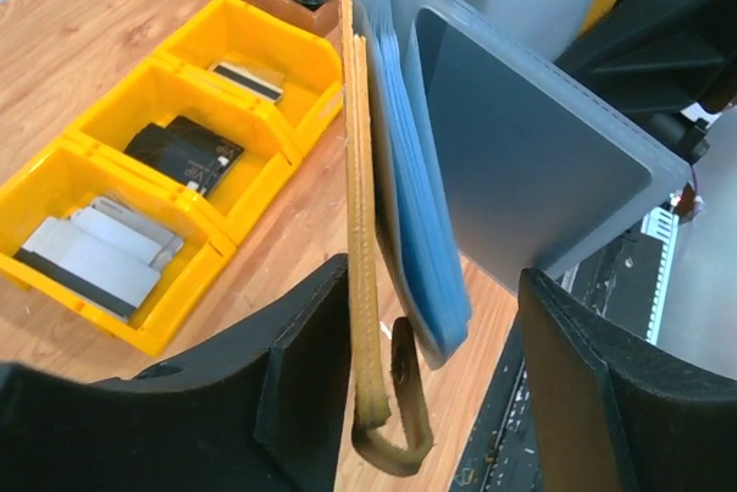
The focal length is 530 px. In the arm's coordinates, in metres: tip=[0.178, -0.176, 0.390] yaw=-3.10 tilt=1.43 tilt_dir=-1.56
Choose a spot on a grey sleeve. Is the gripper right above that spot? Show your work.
Grey sleeve: at (535, 166)
Where the gripper would land: (364, 447)
Error right in the image ≈ 0.010 m
Error up in the image ≈ 0.001 m
Image right, in the arm's axes = (cos(yaw), sin(yaw)) = (cos(-3.10), sin(-3.10)) = (-0.999, -0.042)
Image up, in the arm's axes = (-sin(yaw), cos(yaw)) = (0.042, -0.999)
Move = error right × image right + error up × image up = 0.010 × (-0.999, -0.042) + 0.001 × (0.042, -0.999) = (-0.010, -0.001) m
Goal = tip + move = (0.178, -0.176) + (-0.010, -0.001) = (0.168, -0.177) m
Distance to move = √((-0.010)² + (-0.001)²) = 0.010 m
Lined up (within 0.02 m)? 0.010 < 0.02, so yes
